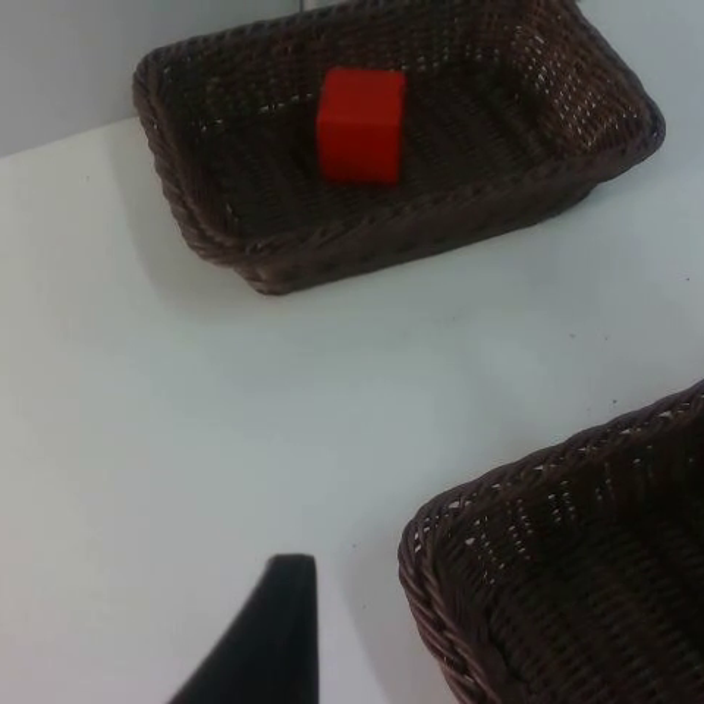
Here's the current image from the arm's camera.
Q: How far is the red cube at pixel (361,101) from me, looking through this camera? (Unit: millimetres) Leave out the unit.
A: 547
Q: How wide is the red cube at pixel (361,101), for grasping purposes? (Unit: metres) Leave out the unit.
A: 0.049
